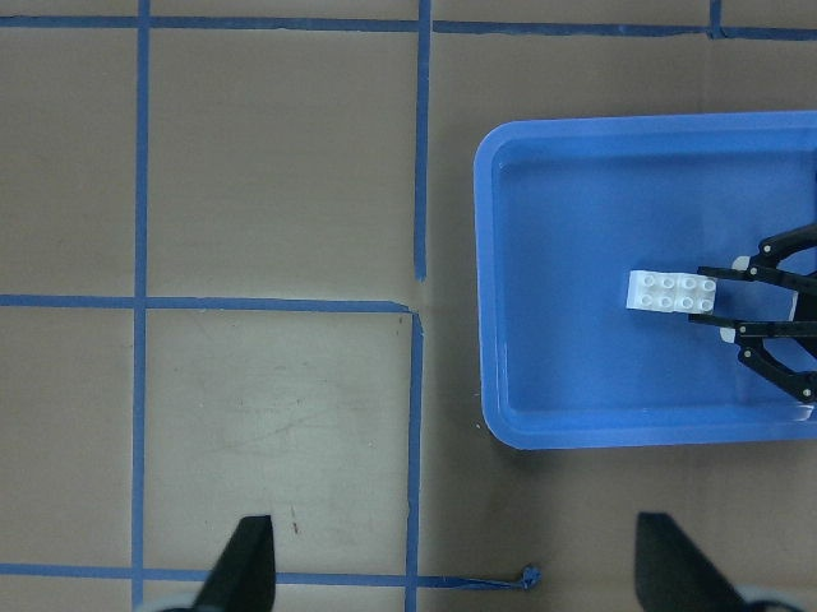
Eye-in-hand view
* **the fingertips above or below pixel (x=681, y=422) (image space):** below
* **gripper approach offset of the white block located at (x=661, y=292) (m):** 0.330
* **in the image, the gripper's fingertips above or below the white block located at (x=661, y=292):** below
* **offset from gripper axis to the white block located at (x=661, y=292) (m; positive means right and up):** 0.193, 0.036
